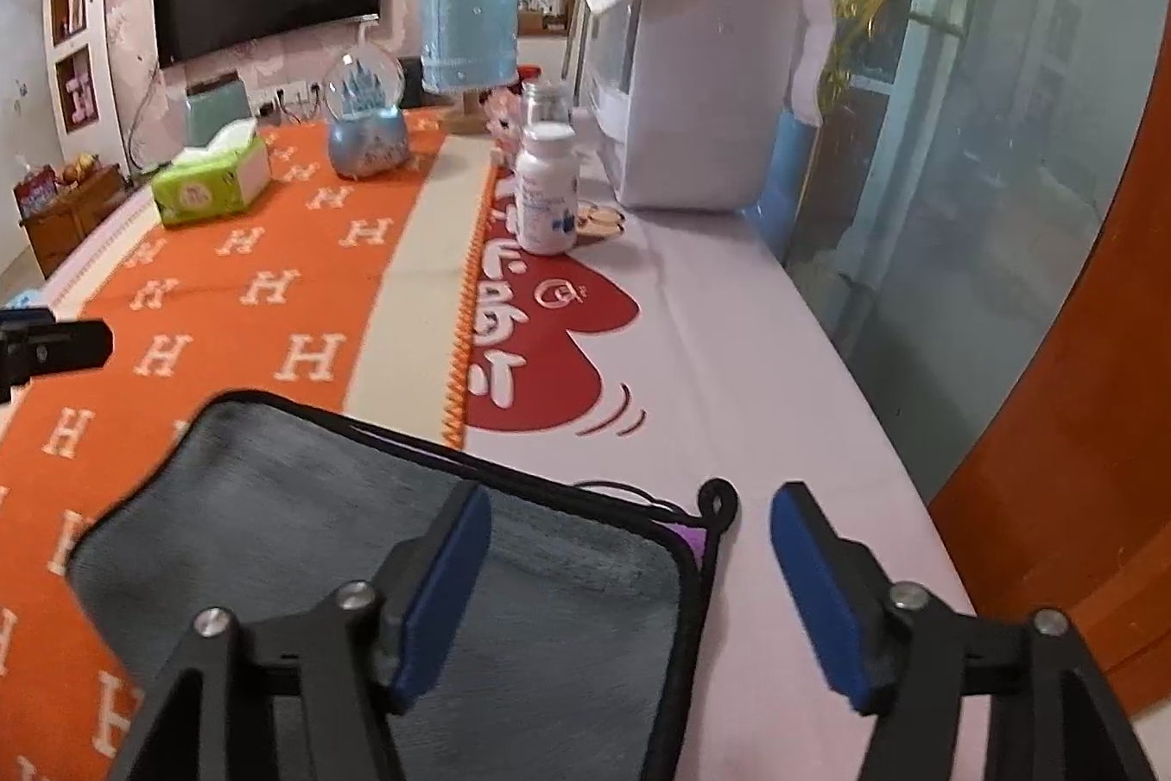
How wide must the gripper open to fit around the bottle at column 548, row 163?
A) 1.4 in
B) 2.7 in
C) 1.9 in
D) 1.0 in
C
Could you work out the distance between the bottle at column 548, row 163 and the orange runner at column 265, row 296?
A) 6.0 in
B) 10.1 in
C) 16.9 in
D) 3.6 in
B
